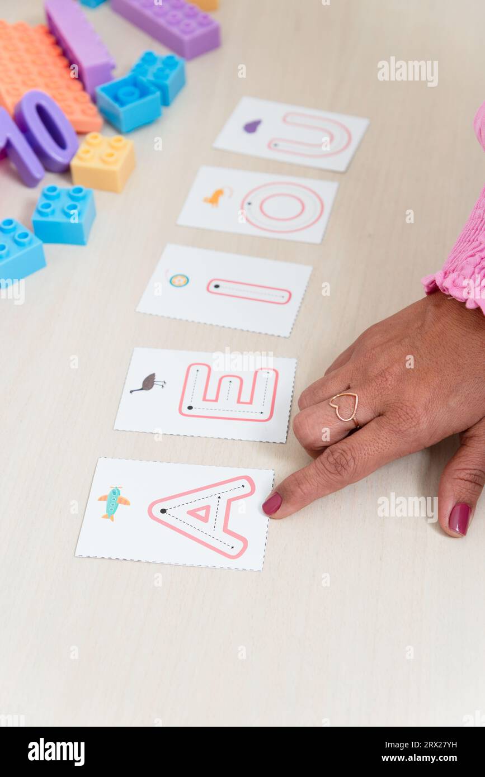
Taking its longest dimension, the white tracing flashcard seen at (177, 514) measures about 3 inches.
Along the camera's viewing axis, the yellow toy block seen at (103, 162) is 29 inches out.
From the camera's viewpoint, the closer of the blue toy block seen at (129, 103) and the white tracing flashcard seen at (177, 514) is the white tracing flashcard.
